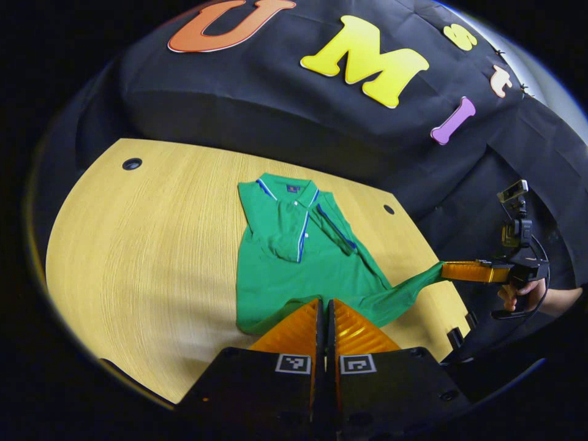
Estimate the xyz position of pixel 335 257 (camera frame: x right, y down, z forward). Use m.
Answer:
(0.076, 0.079, 0.352)

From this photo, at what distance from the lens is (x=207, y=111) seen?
1.338 ft

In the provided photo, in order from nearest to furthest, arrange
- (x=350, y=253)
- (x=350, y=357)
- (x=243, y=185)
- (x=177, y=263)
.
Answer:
(x=350, y=357) < (x=177, y=263) < (x=350, y=253) < (x=243, y=185)

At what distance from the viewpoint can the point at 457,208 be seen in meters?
0.750

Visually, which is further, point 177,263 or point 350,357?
point 177,263

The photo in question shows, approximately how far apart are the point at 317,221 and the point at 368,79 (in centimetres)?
47.7

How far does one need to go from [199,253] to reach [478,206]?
1149mm

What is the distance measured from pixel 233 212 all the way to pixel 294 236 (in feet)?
0.407

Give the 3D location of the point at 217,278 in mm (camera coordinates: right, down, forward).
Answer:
(-108, 88, 245)

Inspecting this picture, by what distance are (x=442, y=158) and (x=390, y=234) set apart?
1.770 feet

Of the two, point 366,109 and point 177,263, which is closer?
point 177,263

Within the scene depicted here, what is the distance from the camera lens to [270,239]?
0.326m

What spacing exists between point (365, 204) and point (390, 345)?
0.554 m

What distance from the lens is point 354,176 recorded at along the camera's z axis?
690mm

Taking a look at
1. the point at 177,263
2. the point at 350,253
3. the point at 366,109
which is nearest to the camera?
the point at 177,263

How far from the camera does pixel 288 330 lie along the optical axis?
0.096 m

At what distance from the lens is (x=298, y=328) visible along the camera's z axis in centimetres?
9.7

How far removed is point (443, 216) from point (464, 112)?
63.1cm

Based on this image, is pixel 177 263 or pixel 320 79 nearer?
pixel 177 263

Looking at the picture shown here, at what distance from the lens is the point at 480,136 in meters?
0.519

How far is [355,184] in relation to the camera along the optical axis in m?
0.676

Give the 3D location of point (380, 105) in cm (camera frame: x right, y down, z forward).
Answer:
(23.9, -40.1, 45.3)

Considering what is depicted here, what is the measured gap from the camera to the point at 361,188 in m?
0.670
